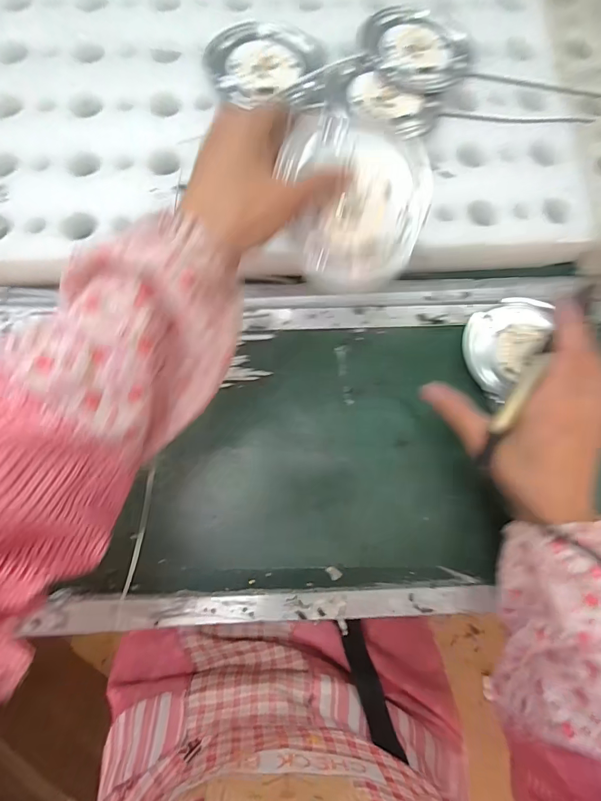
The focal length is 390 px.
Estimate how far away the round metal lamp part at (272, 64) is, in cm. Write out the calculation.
Edge pixels: (202, 64), (326, 64)
Real size ≈ 11.4 cm
Apparent size = 326 - 202 = 124 px
Distance = focal length * real size / apparent size = 390 * 11.4 / 124 = 35.9 cm
